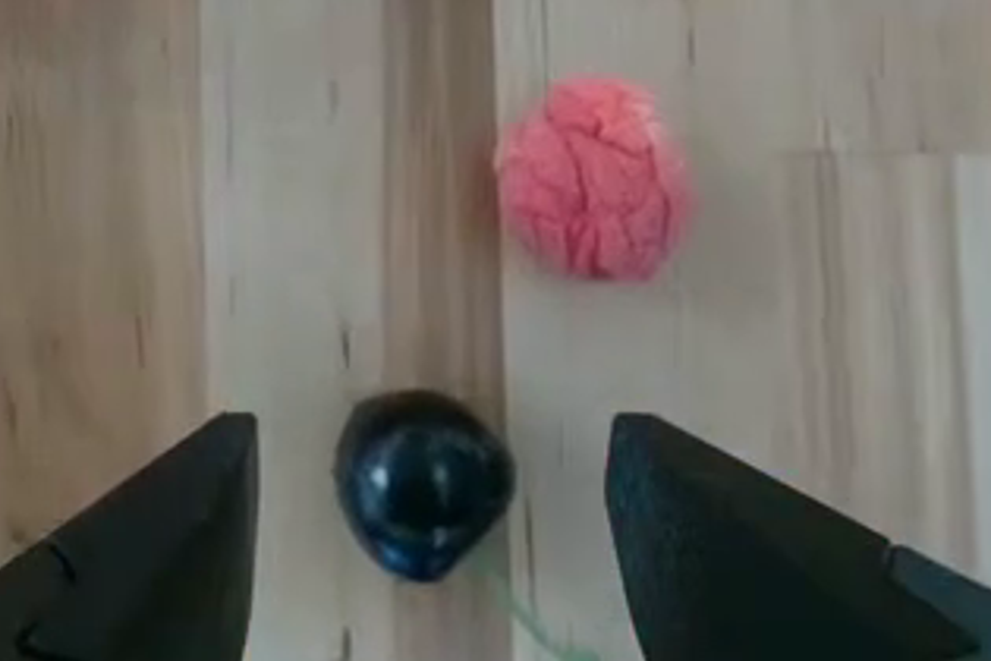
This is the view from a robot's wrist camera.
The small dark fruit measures 2.5 cm across.
